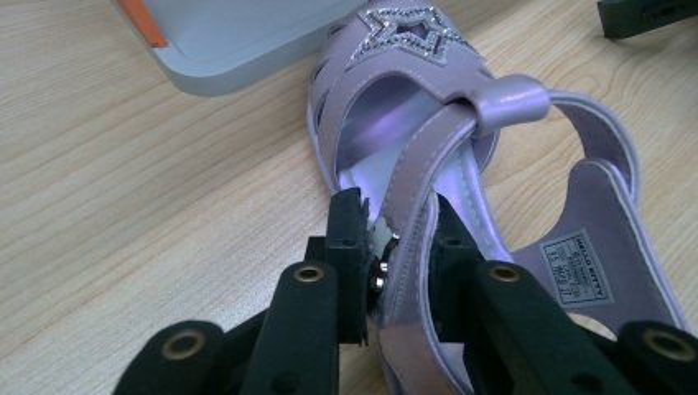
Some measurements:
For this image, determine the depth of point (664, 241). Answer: 14.7 cm
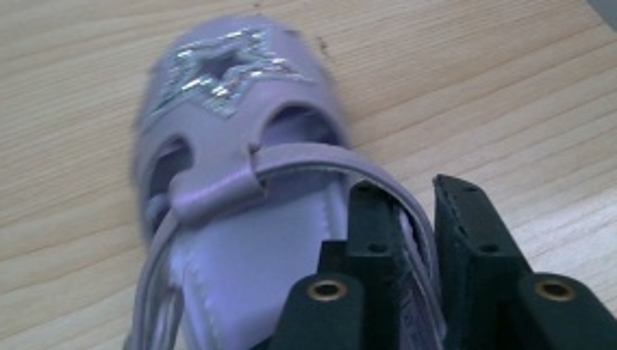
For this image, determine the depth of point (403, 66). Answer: 19.0 cm
